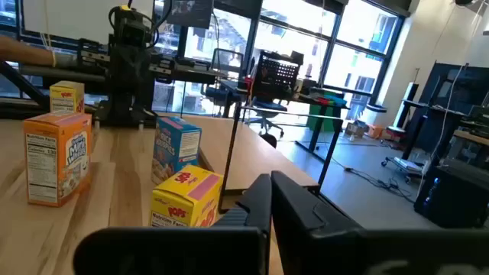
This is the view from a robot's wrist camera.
If I'm looking through this camera, how far away is the orange box seen at <58, 130> in cm? Round it. Write numbers in words.
Answer:
Thirty-one centimetres.
What is the remaining forward travel for the fingers to reach the blue cereal box seen at <177, 138> in cm? Round it. Write numbers in words.
Answer:
Twenty-seven centimetres.
If you want to line up with the orange box seen at <58, 130>, is it a left or a right move?
Answer:
Left.
